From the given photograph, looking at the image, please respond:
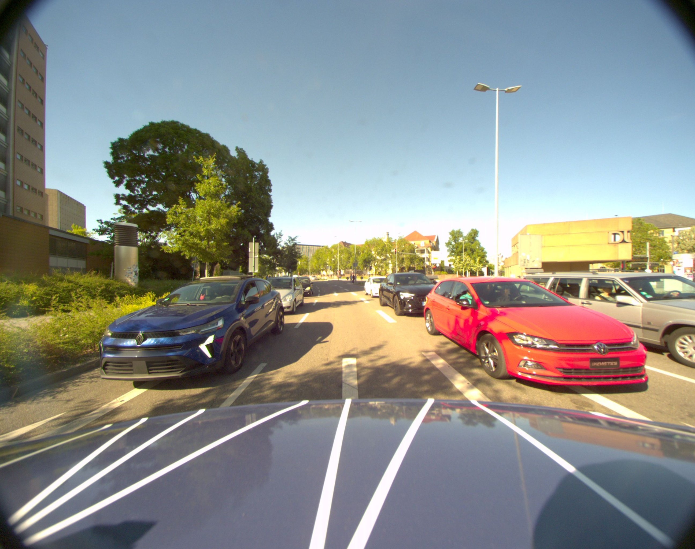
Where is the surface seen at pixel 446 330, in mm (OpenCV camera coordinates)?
(1946, 1073, 4879)

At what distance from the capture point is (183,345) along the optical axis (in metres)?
3.32

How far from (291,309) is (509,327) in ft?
26.5

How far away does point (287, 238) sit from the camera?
3292 cm

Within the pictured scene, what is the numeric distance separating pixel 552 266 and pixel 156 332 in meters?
41.1

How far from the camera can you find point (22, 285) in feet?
30.5

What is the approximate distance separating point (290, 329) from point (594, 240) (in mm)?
36024

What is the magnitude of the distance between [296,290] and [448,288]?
7249 millimetres

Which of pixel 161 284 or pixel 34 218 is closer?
pixel 161 284

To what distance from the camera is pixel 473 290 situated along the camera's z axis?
14.9ft

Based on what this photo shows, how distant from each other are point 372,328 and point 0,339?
7.49 meters

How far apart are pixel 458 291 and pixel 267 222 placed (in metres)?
29.6

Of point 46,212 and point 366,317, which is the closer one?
point 366,317

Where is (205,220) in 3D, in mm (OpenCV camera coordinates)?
(-5783, -2289, 9860)

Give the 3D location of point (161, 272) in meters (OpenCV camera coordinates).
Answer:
(-25.28, -0.61, 32.98)

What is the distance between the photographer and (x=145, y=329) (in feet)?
11.1

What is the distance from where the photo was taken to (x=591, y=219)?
27.7m

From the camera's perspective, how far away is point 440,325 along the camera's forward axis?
5151mm

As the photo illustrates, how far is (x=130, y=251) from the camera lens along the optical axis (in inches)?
514

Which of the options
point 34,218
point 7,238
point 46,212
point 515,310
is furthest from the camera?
point 46,212

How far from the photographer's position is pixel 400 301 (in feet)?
28.9

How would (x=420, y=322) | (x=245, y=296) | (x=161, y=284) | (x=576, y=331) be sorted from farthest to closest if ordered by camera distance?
1. (x=161, y=284)
2. (x=420, y=322)
3. (x=245, y=296)
4. (x=576, y=331)

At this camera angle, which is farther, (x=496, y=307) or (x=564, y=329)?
(x=496, y=307)
